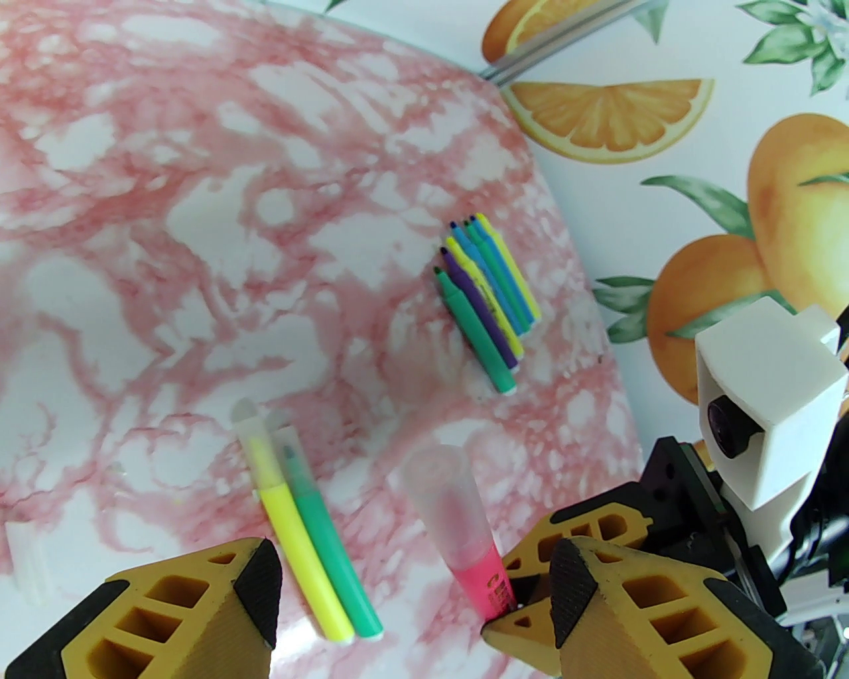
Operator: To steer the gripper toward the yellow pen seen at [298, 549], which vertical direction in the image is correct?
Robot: down
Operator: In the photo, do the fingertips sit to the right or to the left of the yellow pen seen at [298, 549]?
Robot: right
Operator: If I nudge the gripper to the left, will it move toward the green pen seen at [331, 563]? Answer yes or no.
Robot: yes
